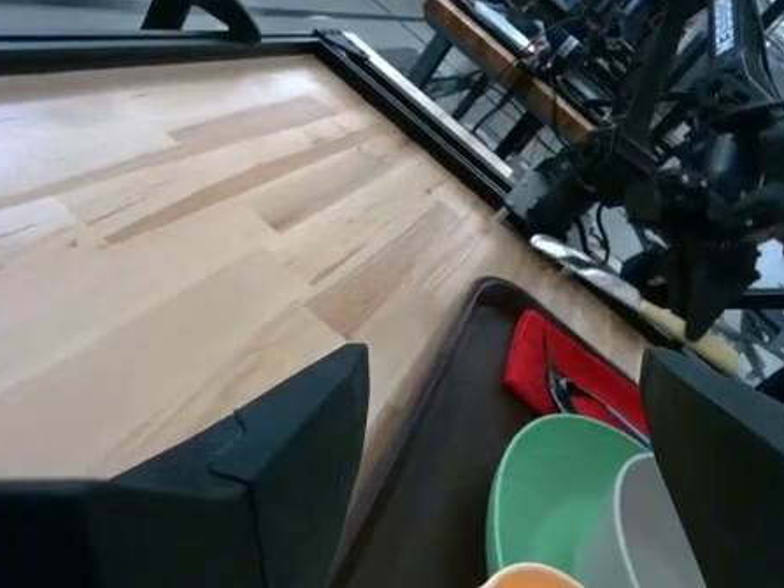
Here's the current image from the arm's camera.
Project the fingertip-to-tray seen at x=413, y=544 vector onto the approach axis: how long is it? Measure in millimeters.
138mm
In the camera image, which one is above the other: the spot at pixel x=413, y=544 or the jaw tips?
the jaw tips
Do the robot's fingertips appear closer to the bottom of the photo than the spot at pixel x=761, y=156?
yes
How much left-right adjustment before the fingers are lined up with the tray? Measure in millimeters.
36mm to the left
